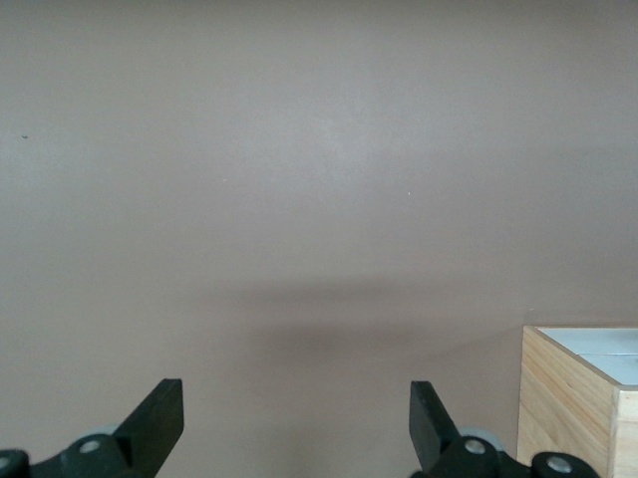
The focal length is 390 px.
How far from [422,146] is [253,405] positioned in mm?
476

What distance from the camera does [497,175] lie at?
0.560 meters

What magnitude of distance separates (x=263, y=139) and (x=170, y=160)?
14.3 centimetres

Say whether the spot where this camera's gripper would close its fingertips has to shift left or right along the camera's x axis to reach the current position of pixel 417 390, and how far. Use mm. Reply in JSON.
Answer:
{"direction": "right", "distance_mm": 46}

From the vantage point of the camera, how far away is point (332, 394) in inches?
23.91

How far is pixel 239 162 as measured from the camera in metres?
0.571

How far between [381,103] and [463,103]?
0.383 feet

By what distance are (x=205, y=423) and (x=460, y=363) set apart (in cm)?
41.5

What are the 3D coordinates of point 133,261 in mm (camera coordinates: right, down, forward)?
(-292, 28, 594)

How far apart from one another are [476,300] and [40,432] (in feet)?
2.413

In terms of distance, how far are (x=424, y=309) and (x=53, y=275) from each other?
1.898 feet

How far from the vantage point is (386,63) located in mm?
547

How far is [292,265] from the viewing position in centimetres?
58.6

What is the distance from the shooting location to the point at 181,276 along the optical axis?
594mm

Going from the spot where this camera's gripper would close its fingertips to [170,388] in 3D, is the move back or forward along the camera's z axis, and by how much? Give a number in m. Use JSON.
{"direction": "back", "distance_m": 0.023}

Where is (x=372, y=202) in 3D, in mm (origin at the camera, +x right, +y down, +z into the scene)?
(74, -60, 571)

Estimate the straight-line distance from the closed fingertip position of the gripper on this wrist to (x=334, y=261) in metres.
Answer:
0.421

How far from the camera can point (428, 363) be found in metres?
0.596

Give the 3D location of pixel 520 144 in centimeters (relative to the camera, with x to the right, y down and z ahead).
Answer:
(28.7, -14.2, 55.4)

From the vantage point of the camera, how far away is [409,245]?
0.577 m

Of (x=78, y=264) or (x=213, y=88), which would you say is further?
(x=78, y=264)

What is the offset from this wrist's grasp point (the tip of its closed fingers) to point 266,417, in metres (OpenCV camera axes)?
(-0.078, 0.217, 0.451)

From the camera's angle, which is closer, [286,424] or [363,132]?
[363,132]

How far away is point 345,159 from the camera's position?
56.5cm
